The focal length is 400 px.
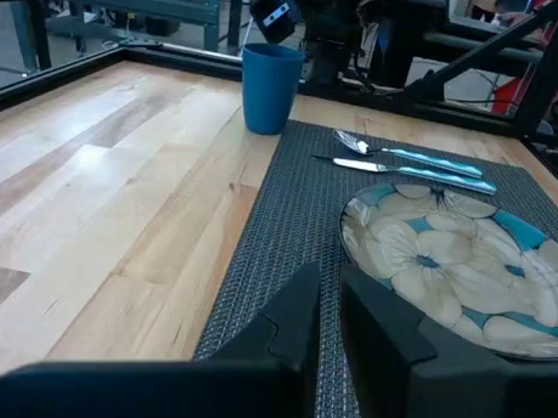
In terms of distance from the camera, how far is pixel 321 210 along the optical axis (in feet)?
1.239

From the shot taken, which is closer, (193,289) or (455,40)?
(193,289)

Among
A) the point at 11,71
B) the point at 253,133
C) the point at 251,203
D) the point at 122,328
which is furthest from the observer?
the point at 11,71

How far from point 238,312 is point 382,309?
198mm

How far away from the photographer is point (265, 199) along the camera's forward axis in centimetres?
38.4

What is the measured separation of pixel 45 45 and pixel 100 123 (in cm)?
137.4

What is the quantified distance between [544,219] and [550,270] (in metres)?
0.155

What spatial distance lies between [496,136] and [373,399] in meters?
0.768

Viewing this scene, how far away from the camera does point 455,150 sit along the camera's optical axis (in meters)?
0.621

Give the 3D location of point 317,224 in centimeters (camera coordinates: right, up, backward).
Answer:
(3.6, -1.4, -35.9)

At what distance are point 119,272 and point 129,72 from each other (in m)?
0.489

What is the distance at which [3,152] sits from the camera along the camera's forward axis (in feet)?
1.298

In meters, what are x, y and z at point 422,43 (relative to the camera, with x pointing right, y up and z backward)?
(0.463, 0.535, -1.251)

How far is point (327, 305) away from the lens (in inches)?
10.86

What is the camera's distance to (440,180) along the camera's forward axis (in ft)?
1.662

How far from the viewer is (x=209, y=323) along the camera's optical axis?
0.253 metres

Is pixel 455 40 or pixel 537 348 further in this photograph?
pixel 455 40

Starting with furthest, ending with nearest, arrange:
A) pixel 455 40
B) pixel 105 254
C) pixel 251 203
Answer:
pixel 455 40, pixel 251 203, pixel 105 254

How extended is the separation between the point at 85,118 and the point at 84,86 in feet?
0.402

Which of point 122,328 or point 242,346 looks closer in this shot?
point 242,346

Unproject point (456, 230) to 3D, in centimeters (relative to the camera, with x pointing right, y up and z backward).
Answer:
(17.1, -2.1, -37.1)

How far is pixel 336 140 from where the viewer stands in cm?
55.2

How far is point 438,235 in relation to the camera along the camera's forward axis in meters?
0.363
